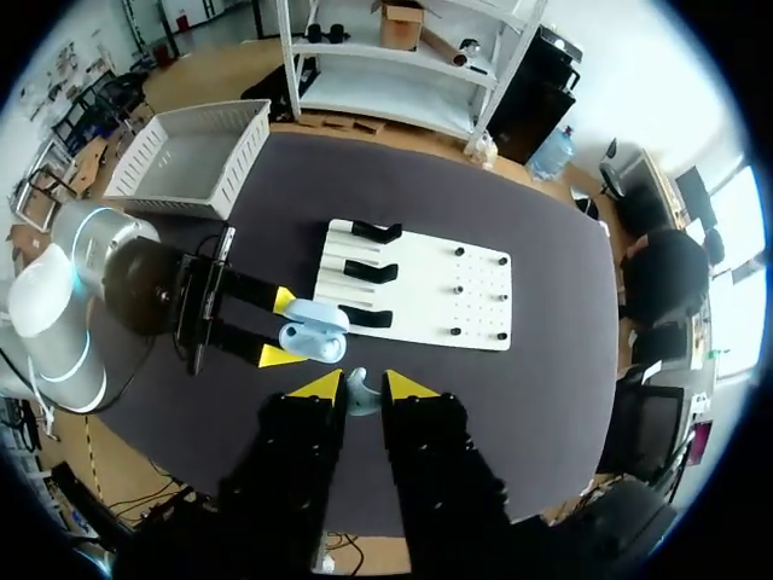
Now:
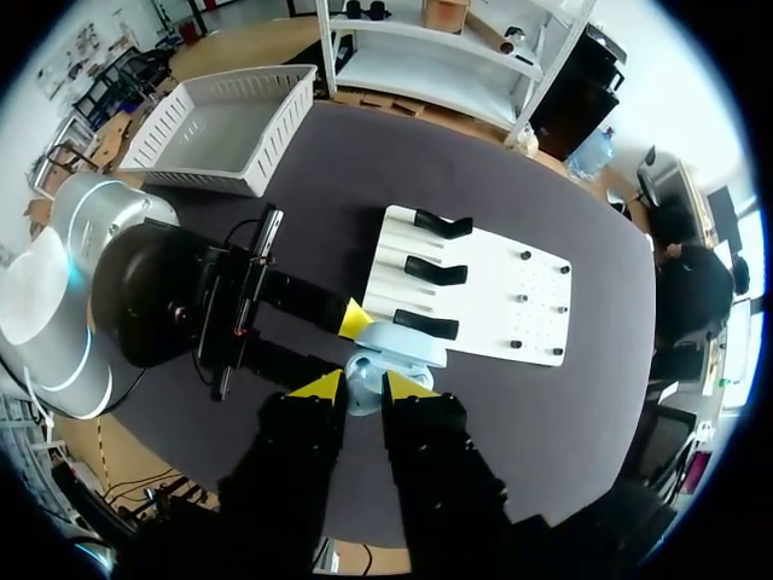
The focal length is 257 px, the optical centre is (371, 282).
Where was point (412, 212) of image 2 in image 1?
[350, 223]
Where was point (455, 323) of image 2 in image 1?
[389, 313]
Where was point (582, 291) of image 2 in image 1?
[525, 280]
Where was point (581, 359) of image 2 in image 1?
[531, 343]
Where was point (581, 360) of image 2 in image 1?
[531, 344]
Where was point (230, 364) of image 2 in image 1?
[201, 342]
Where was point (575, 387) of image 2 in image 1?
[528, 370]
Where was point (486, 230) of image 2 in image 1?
[420, 233]
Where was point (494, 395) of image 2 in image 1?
[441, 380]
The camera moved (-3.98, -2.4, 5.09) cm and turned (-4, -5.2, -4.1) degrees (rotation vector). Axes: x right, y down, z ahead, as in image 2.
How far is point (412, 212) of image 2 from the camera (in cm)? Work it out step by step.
Same point in image 1: (350, 223)
Lens distortion: small
With the camera's turn undone = (350, 223) rotated by (4, 5.2, 4.1) degrees = (378, 203)
Parallax in x = 378 - 412 = -34 px
Pixels from centre = 378 - 371 = 7 px
Depth = (focal length × move right - pixels from centre × move ahead) / parallax = (257 × (-3.98) - 7 × 5.09) / (-34) = (-1022.86 - 35.63) / (-34) = -1058.49 / (-34) = 31.1 cm
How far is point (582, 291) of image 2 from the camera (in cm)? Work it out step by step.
Same point in image 1: (525, 280)
Lens distortion: too large to triangulate
Estimated depth ≈ 30.7 cm
